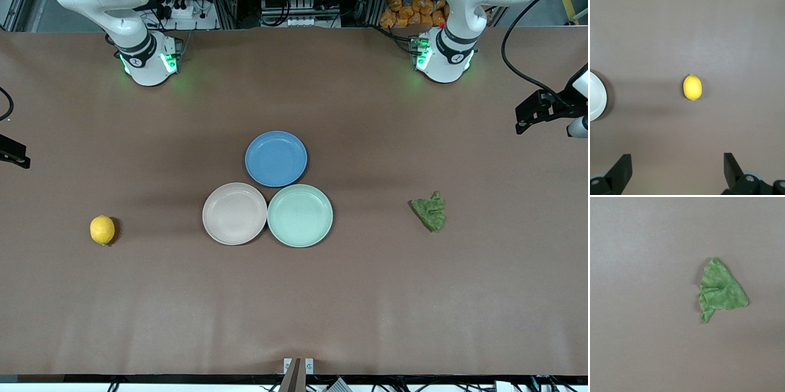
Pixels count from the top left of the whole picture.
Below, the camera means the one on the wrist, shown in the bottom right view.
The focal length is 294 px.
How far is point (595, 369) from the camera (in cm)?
63.2
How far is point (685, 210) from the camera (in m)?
0.578
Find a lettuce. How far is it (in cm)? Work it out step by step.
Pixel: (721, 291)
Opposite edges: (706, 264), (725, 309)
Span in the image = √((725 - 706)² + (309 - 264)²) = 49 px
True span ≈ 9.9 cm
Depth = focal length × true span / span in the image = 294 × 9.9 / 49 = 59.4 cm
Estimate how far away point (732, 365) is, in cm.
62.4
